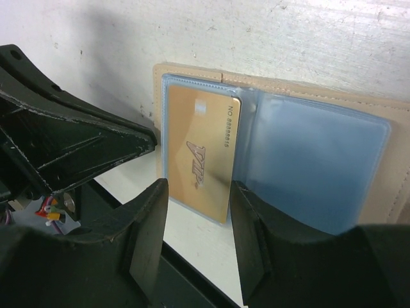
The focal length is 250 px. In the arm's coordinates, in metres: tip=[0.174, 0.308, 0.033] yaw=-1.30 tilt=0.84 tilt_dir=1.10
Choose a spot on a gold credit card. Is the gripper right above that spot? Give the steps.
Gold credit card: pixel (204, 154)
Where the gripper would land: (216, 175)
Offset right in the image ≈ -0.009 m
Offset up in the image ≈ 0.012 m
Image right, in the arm's axes = (cos(yaw), sin(yaw)) = (cos(-1.30), sin(-1.30)) = (0.267, -0.964)
Image up, in the arm's axes = (-sin(yaw), cos(yaw)) = (0.964, 0.267)
Move = offset right * image right + offset up * image up = -0.009 * (0.267, -0.964) + 0.012 * (0.964, 0.267) = (0.009, 0.012) m
Target = tip + move = (0.174, 0.308) + (0.009, 0.012) = (0.183, 0.320) m
Length of the move = sqrt(0.009^2 + 0.012^2) = 0.015 m
Lined up (within 0.02 m)? 0.015 < 0.02, so yes
